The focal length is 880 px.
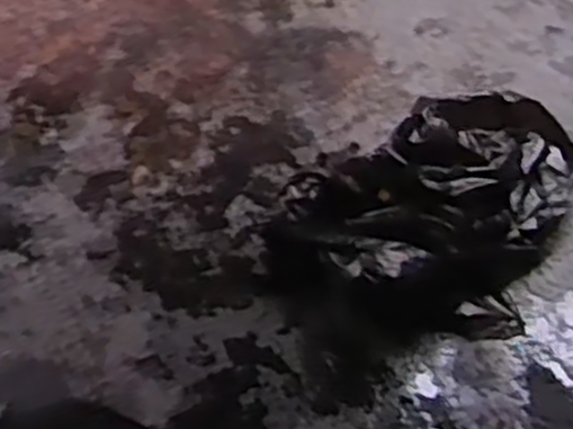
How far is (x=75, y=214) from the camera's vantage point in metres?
1.611

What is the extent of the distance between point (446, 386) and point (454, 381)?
0.050ft

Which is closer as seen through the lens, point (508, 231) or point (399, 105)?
point (508, 231)

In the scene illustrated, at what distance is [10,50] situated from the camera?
195.1 centimetres

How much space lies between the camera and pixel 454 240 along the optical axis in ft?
4.580

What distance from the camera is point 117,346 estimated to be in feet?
4.681

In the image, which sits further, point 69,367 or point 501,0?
point 501,0

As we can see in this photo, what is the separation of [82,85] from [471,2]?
888mm

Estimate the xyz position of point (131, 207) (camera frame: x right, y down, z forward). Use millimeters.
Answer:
(-285, -13, 1617)

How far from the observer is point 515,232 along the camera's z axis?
57.81 inches

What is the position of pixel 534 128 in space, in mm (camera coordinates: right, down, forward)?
(441, -153, 1568)

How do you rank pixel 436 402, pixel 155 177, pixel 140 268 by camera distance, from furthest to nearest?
pixel 155 177, pixel 140 268, pixel 436 402

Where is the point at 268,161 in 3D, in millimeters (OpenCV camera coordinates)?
(-34, -102, 1691)

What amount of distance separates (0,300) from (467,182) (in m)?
0.807

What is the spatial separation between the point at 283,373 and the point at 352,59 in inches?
30.72

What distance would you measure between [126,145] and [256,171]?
27.3cm

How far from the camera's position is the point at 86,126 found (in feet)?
5.808

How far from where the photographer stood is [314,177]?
4.889 feet

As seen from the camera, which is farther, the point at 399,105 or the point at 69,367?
the point at 399,105

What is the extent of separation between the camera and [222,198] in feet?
5.367

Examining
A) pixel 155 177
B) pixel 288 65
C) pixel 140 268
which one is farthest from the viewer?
pixel 288 65

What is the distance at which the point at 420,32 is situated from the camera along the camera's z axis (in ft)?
6.313

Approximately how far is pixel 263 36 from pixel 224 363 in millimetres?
843
